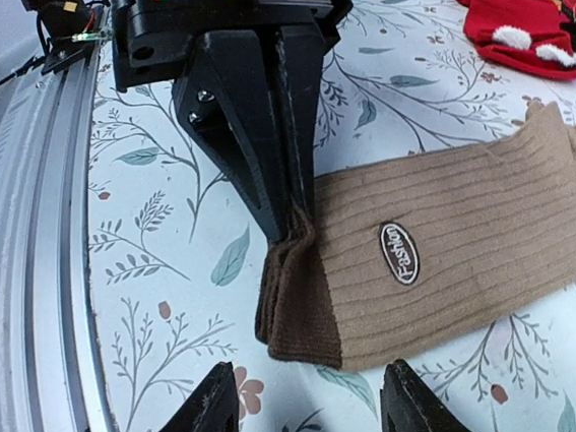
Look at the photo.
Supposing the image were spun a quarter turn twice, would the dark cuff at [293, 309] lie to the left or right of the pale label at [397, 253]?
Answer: right
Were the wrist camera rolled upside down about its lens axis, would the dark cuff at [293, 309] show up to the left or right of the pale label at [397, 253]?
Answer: right
